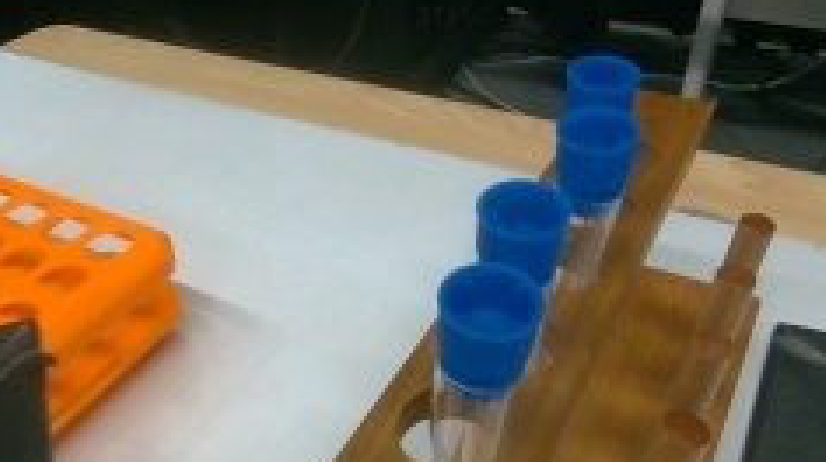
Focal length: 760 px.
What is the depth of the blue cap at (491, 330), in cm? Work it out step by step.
Actual size ≈ 2.0 cm
Edge pixels: (491, 264), (491, 393)
Size in the image = 393 − 264 = 129 px
Depth = focal length × actual size / size in the image = 760 × 2.0 / 129 = 11.8 cm
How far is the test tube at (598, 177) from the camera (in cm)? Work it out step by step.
Actual size ≈ 3.4 cm
Edge pixels: (598, 110), (598, 264)
Size in the image = 264 − 110 = 154 px
Depth = focal length × actual size / size in the image = 760 × 3.4 / 154 = 16.8 cm
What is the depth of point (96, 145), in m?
0.44
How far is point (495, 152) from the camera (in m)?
0.44
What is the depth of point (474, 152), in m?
0.44
